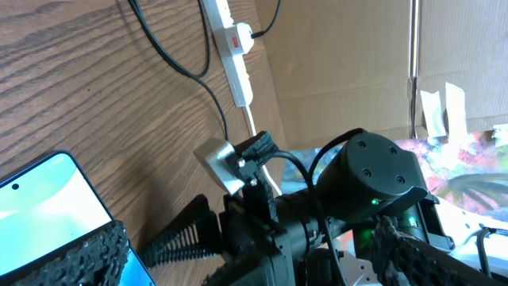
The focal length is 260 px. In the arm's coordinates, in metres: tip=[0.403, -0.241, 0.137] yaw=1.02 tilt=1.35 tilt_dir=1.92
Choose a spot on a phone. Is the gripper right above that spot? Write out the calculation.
Phone: pixel (53, 210)
Going straight down, the gripper lands at: (5, 238)
Offset right in the picture ≈ 0.020 m
Offset up in the picture ≈ 0.018 m
Picture right, in the arm's axes = (cos(yaw), sin(yaw)) = (cos(1.02), sin(1.02)) = (0.523, 0.852)
Picture up, in the arm's axes = (-sin(yaw), cos(yaw)) = (-0.852, 0.523)
Move = offset right × picture right + offset up × picture up = 0.020 × (0.523, 0.852) + 0.018 × (-0.852, 0.523) = (-0.005, 0.026) m
Goal = tip + move = (0.403, -0.241) + (-0.005, 0.026) = (0.398, -0.215) m
Distance to move = √((-0.005)² + 0.026²) = 0.026 m
Lined up (within 0.02 m)? 0.026 ≥ 0.02, so no
